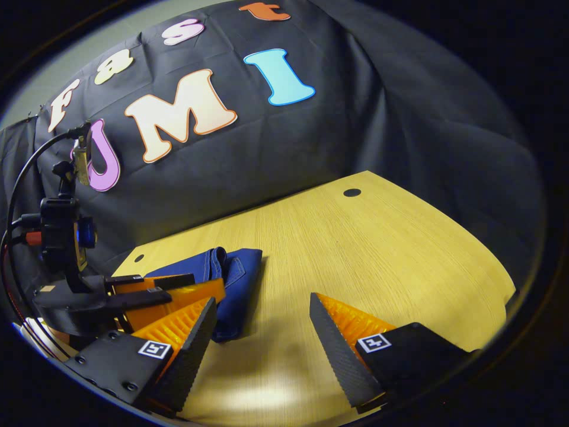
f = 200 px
the spot at column 149, row 165 range from camera = 21.2 inches
estimated 3D distance, the spot at column 390, row 160 to the spot at column 111, row 137 = 45.6 inches
the spot at column 113, row 258 → the spot at column 418, row 258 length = 45.9 inches
range to the spot at column 113, row 258 = 25.4 inches
